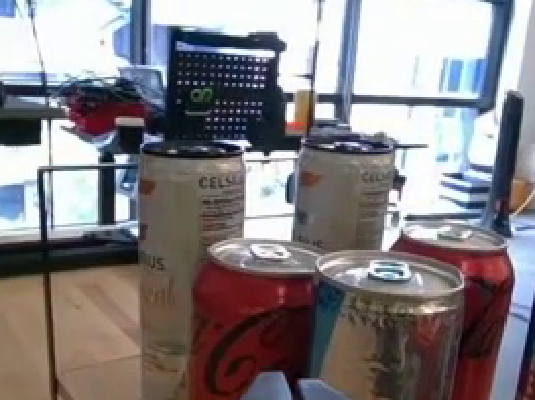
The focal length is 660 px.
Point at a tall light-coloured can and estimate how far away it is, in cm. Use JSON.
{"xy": [342, 167], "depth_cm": 37.9}
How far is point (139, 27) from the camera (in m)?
3.653
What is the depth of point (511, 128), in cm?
460.1
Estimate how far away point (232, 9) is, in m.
3.975
